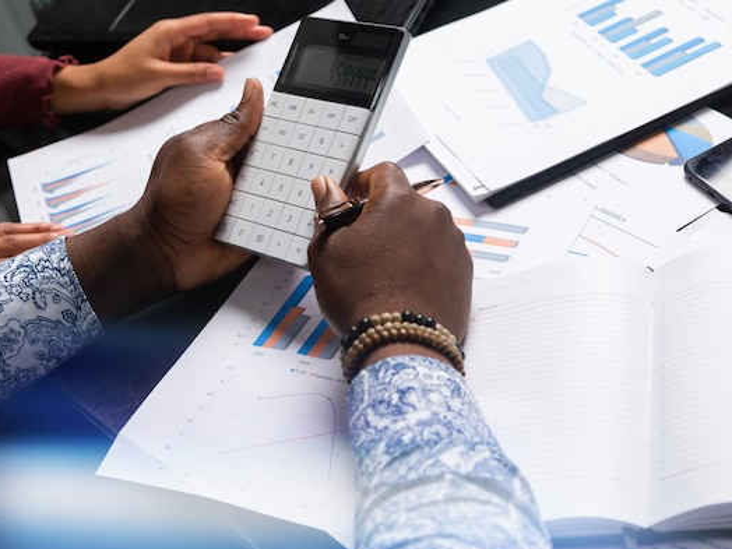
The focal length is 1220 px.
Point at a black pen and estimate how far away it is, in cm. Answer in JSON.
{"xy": [358, 206], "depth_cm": 74.1}
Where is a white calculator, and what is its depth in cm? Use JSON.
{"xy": [310, 133], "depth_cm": 80.1}
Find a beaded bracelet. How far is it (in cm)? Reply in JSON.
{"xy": [396, 334], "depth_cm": 67.8}
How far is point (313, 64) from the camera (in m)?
0.83
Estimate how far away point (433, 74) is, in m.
0.89
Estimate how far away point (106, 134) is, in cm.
96.8
